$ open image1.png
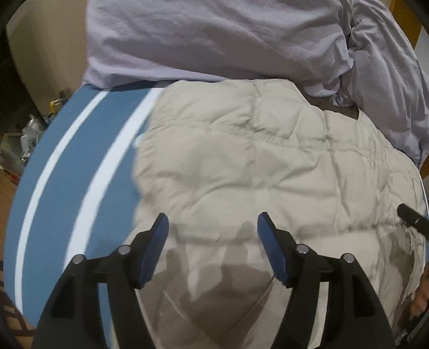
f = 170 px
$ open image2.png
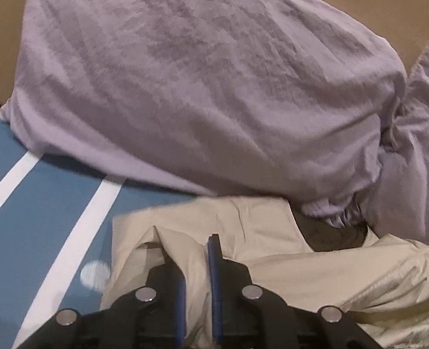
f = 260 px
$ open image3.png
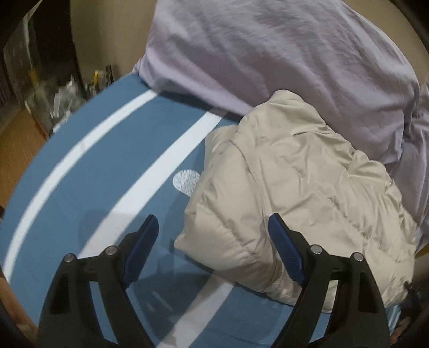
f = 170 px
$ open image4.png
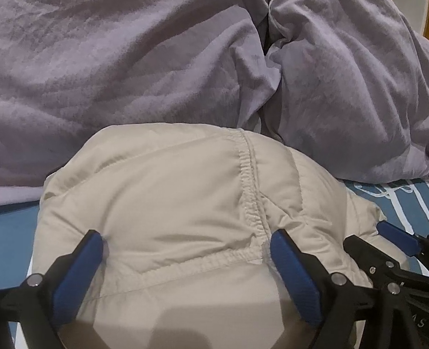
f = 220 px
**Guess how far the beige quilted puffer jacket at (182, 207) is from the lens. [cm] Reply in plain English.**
Looks like 11 centimetres.

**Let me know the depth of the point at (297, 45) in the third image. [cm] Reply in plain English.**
Looks like 15 centimetres.

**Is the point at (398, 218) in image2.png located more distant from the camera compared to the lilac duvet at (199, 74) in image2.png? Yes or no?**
Yes.

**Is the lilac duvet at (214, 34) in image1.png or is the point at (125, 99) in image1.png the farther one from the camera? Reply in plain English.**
That would be the point at (125, 99) in image1.png.

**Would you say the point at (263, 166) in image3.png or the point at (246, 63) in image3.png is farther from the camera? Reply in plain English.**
It's the point at (246, 63) in image3.png.

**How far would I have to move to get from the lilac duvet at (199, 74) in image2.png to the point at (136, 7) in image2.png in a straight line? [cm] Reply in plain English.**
roughly 11 centimetres

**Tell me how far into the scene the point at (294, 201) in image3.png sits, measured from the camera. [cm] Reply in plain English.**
Somewhere near 13 centimetres.

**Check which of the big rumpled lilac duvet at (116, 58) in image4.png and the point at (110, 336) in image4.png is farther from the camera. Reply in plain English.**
The big rumpled lilac duvet at (116, 58) in image4.png, it's more distant.

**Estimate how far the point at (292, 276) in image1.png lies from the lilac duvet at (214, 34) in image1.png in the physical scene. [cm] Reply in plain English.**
Close to 31 centimetres.

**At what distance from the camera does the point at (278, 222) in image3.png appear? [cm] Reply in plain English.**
Approximately 10 centimetres.

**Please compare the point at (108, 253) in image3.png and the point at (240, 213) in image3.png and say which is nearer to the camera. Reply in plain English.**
The point at (108, 253) in image3.png is nearer the lens.

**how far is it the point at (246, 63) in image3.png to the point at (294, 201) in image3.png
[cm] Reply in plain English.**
Just about 20 centimetres.

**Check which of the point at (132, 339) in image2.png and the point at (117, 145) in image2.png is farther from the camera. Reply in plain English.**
The point at (117, 145) in image2.png is more distant.

